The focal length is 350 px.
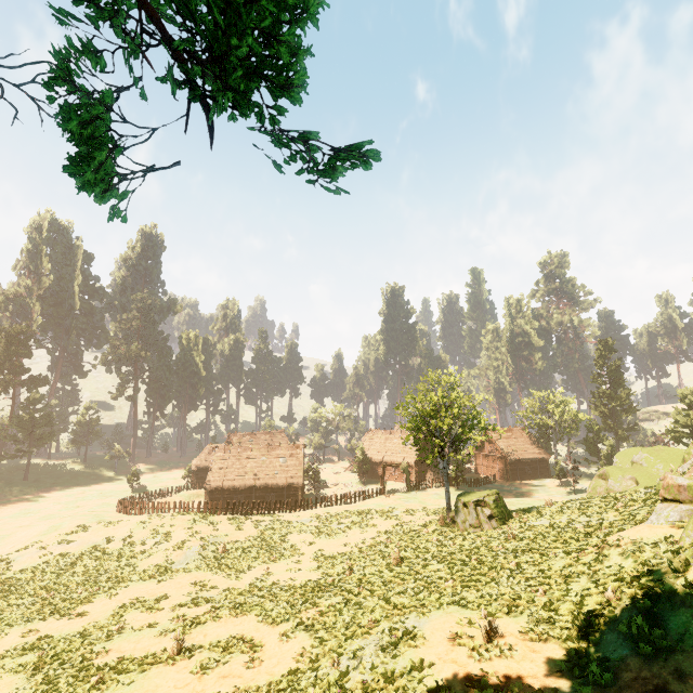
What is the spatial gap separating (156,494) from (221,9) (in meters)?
55.0

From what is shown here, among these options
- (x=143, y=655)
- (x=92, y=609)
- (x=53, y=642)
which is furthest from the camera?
(x=92, y=609)

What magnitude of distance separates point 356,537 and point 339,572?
7767mm

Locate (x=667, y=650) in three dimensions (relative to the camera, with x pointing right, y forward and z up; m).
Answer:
(6.64, 7.17, -6.28)

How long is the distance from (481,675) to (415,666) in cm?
177

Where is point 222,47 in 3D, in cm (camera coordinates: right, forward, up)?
(-125, 350, 302)

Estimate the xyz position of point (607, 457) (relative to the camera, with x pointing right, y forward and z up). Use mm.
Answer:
(37475, 49656, -15906)

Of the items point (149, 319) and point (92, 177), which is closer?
point (92, 177)

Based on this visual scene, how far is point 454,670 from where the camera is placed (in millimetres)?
9211

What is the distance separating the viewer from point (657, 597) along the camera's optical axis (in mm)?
8125

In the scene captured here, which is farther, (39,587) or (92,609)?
(39,587)

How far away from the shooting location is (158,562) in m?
24.0

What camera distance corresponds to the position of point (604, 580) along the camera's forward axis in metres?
11.0

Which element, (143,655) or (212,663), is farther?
(143,655)

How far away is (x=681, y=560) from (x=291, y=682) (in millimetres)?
11426

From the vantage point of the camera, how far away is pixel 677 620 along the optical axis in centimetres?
749

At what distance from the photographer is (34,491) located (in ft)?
171

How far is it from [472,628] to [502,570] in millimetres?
4620

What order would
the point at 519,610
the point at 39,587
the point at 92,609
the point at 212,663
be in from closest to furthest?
1. the point at 519,610
2. the point at 212,663
3. the point at 92,609
4. the point at 39,587

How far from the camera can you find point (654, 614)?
7961mm

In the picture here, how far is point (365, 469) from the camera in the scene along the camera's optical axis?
57594 mm

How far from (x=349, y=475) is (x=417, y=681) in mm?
55606

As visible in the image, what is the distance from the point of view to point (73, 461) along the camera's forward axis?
65188mm
